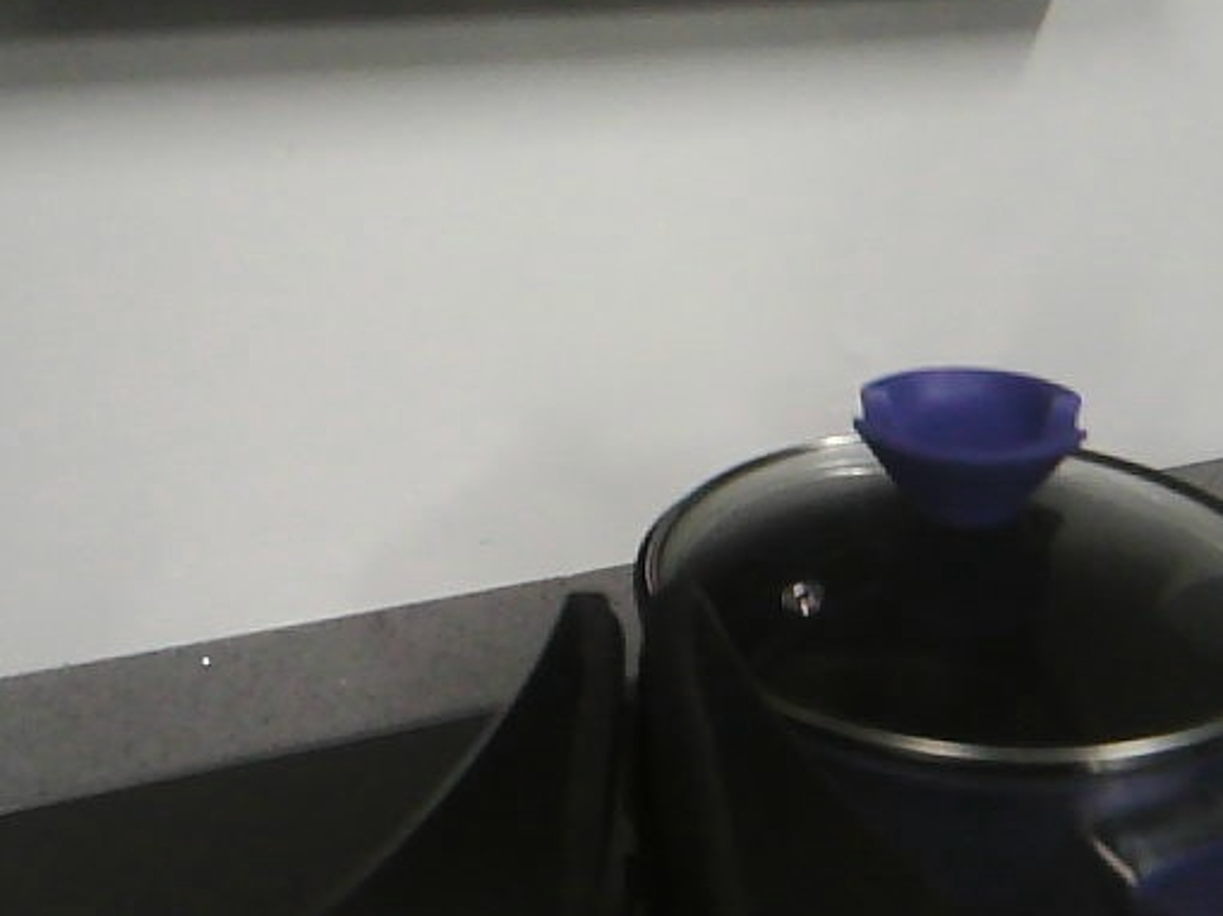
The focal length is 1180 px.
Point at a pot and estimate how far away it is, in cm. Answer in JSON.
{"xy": [1089, 773], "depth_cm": 24.3}
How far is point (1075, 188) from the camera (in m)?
0.61
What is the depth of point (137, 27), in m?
0.45
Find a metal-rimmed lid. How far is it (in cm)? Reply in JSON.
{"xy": [907, 598], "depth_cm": 30.8}
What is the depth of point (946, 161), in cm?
58.6
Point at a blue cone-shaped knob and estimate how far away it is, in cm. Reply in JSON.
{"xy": [946, 411], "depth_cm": 32.6}
